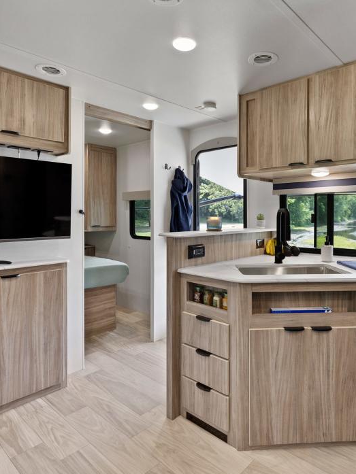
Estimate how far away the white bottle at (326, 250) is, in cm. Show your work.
Edge pixels: (327, 235), (327, 262)
Actual span ≈ 21.2 cm
Apparent span = 262 - 235 = 27 px
Focal length ≈ 330 px
Distance = focal length * actual span / apparent span = 330 * 21.2 / 27 = 259.1 cm
